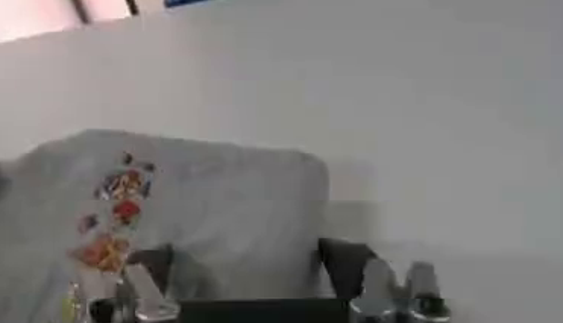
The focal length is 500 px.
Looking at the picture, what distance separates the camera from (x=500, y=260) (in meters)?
0.225

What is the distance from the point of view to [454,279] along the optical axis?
0.223 metres

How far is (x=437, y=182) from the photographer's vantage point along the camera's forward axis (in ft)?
0.873

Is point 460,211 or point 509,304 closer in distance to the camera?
point 509,304

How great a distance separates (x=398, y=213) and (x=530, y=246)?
5.9 cm

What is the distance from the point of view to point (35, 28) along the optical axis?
2.244 metres

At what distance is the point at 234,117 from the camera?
0.359 metres

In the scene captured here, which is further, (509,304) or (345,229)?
(345,229)

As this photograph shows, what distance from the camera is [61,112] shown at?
433 millimetres

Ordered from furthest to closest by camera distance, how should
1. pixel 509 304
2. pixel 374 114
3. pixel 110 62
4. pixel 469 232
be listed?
pixel 110 62 → pixel 374 114 → pixel 469 232 → pixel 509 304

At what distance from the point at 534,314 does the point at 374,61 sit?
8.49 inches

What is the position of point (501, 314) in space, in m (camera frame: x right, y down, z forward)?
(0.086, 0.060, 0.206)

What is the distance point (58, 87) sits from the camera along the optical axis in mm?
474

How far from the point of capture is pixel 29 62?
545 mm

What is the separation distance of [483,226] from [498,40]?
168mm

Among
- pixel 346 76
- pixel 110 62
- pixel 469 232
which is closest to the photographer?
pixel 469 232

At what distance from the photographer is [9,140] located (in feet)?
1.366

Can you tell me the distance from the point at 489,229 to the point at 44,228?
0.233 m

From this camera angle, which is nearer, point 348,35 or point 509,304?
point 509,304

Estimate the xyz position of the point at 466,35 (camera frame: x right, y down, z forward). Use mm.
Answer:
(131, -90, 367)

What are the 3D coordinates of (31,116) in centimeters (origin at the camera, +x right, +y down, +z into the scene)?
(-23.1, -4.2, 44.3)

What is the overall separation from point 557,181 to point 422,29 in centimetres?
17.8

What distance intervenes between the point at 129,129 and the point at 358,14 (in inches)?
8.44
